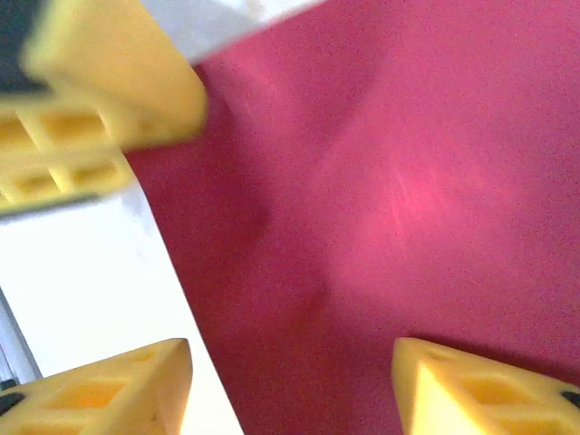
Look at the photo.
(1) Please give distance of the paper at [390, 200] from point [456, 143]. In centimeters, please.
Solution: 2.1 centimeters
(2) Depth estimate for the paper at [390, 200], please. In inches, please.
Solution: 3.7 inches
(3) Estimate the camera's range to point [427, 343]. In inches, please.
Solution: 3.4 inches
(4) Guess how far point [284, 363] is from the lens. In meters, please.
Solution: 0.111 meters
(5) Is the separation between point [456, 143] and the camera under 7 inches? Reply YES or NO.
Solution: YES
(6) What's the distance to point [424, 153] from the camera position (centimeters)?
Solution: 8.9 centimeters
